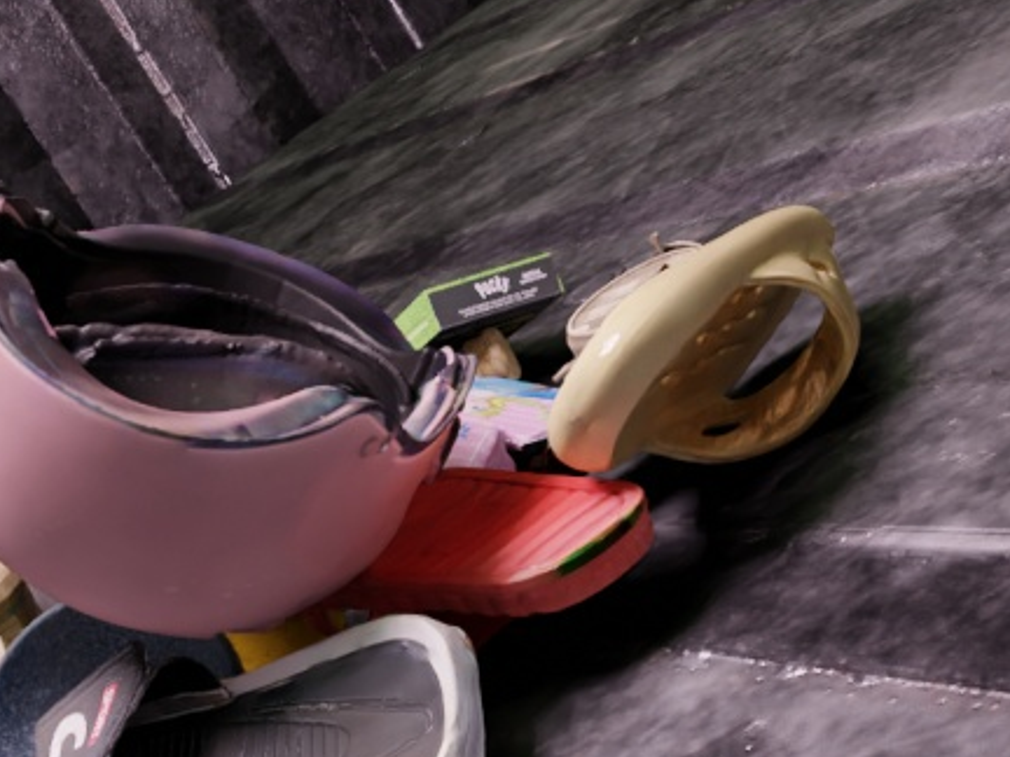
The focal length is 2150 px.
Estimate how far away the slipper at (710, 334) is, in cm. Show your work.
Edges: (546, 429), (857, 312)
Real size across the line of sight: about 14.3 cm
Size in the image = sqrt((857 - 546)^2 + (429 - 312)^2) = 332 px
Distance from the camera = focal length * real size / size in the image = 2150 * 14.3 / 332 = 92.6 cm
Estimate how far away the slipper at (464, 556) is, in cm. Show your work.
Edges: (317, 609), (648, 507)
Real size across the line of sight: about 15.1 cm
Size in the image = sqrt((648 - 317)^2 + (609 - 507)^2) = 346 px
Distance from the camera = focal length * real size / size in the image = 2150 * 15.1 / 346 = 93.8 cm
